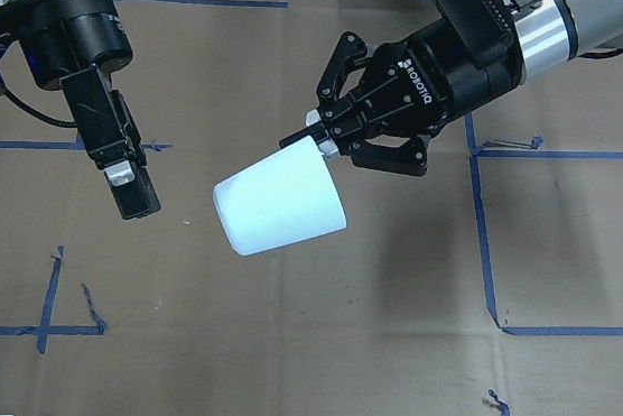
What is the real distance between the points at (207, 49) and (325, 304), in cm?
39.6
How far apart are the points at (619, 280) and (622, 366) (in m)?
0.10
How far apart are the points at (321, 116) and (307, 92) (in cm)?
42.1
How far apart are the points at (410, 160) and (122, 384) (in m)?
0.43
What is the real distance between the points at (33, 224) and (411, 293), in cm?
44.4
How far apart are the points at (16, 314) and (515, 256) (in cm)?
56.4
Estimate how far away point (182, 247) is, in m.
0.90
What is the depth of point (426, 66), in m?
0.60
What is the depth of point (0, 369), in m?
0.82
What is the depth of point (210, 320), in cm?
85.7
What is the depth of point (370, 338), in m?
0.85
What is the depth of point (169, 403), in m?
0.81
